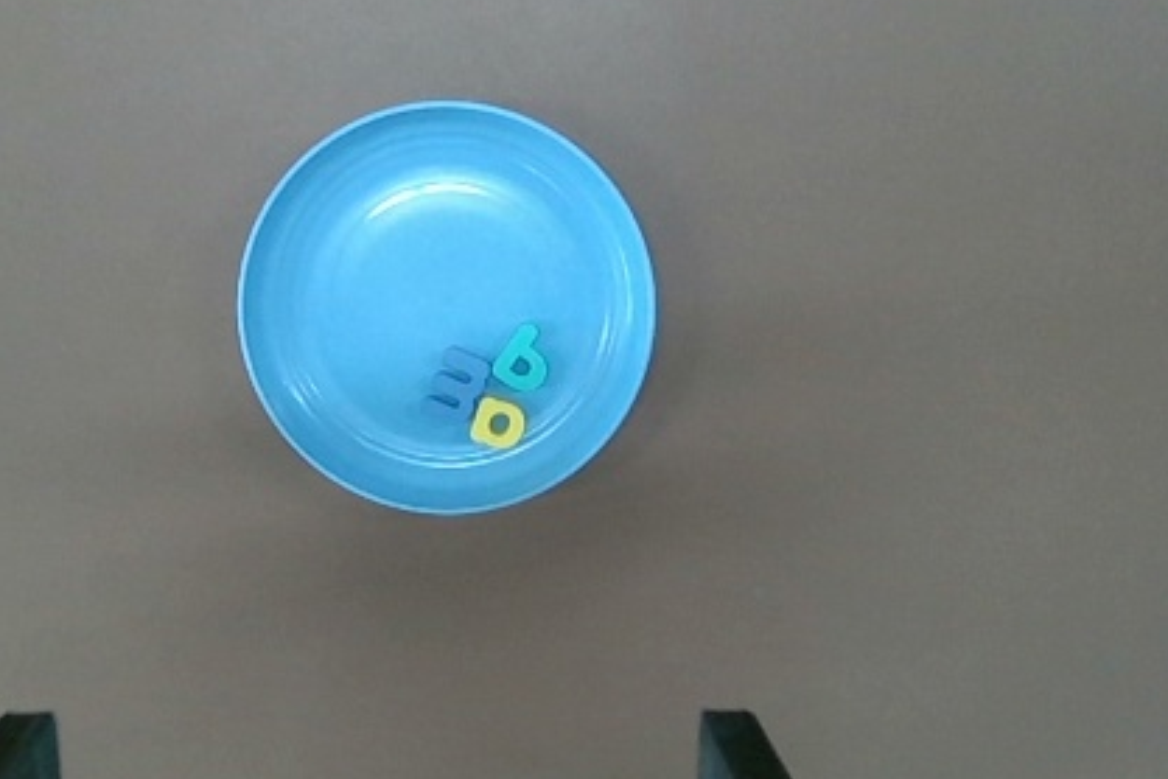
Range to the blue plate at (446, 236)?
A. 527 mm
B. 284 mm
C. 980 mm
A

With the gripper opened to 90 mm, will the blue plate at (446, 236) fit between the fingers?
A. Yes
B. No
B

